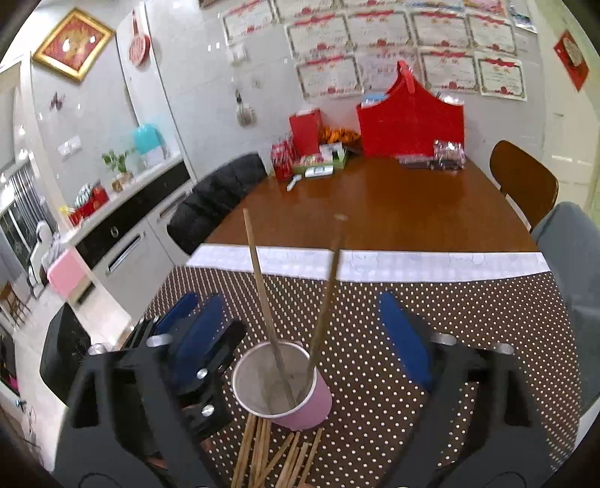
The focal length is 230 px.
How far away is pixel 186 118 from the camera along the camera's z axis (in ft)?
3.610

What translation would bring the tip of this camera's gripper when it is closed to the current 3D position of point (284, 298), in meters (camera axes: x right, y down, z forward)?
(-0.029, 0.074, 0.252)

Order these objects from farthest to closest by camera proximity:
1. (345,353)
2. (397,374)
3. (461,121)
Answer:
(461,121) → (345,353) → (397,374)

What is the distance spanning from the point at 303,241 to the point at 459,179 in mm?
507

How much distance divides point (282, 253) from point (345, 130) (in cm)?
65.2

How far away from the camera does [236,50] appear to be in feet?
2.664

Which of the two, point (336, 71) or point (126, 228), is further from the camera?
point (126, 228)

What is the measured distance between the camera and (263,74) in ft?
2.867

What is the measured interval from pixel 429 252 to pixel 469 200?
250 mm

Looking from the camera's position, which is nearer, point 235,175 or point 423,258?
point 423,258

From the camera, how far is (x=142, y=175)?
1055 millimetres

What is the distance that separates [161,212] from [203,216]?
2.013 ft

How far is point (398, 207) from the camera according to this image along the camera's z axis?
0.525 m

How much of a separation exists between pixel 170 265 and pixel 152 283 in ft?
0.522

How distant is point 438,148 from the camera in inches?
26.65

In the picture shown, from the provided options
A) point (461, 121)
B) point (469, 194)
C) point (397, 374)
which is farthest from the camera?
point (461, 121)

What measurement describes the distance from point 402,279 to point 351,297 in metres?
0.091

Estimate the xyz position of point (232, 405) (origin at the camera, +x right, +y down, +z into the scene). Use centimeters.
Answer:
(-9.3, 23.3, 23.7)

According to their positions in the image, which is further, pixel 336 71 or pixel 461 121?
pixel 336 71

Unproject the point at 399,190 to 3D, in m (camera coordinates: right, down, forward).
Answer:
(0.268, -0.115, 0.585)

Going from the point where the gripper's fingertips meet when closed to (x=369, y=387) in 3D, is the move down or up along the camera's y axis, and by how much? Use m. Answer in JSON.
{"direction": "down", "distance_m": 0.154}

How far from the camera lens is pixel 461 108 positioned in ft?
1.913

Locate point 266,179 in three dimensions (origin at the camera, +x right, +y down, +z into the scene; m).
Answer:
(-0.132, -0.203, 0.861)

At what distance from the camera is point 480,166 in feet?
2.704

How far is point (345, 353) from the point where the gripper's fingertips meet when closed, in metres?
0.202

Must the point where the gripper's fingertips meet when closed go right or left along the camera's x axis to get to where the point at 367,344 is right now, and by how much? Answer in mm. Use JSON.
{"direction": "right", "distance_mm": 88}

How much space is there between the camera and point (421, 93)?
598mm
